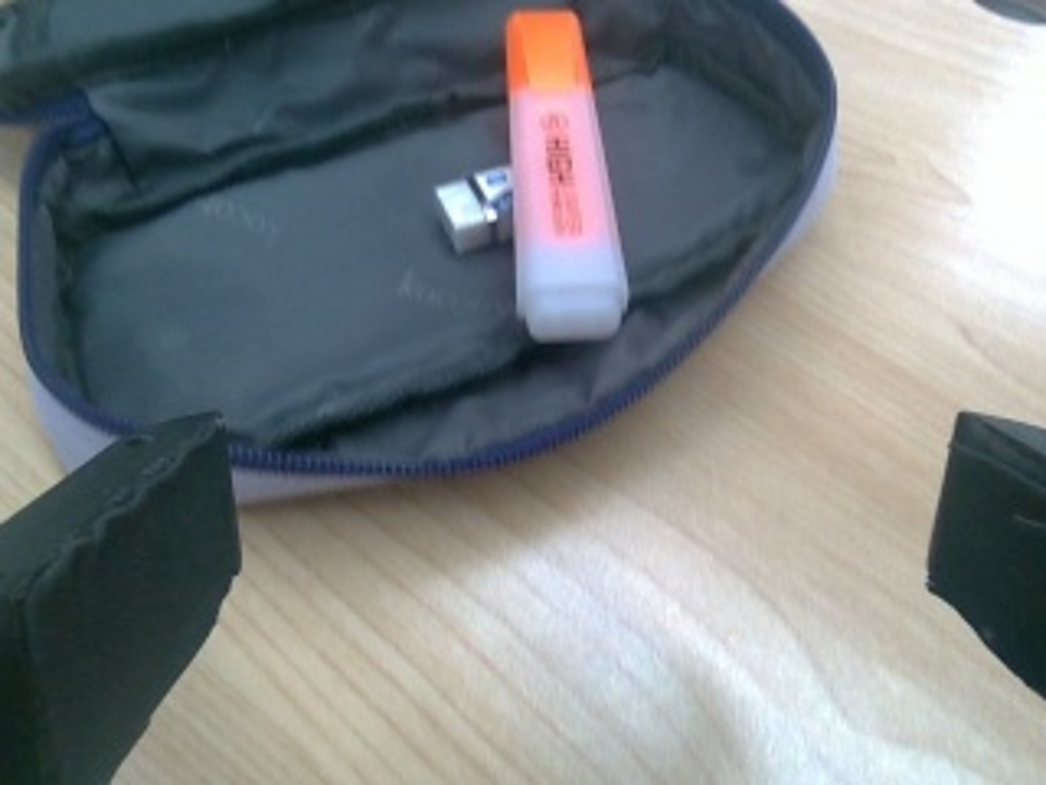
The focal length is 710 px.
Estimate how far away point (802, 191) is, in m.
0.158
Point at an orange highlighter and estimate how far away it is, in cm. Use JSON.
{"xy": [570, 266], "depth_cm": 15.9}
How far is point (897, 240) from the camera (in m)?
0.209
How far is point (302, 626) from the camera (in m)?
0.149
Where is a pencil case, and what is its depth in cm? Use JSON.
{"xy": [246, 286], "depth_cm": 18.6}
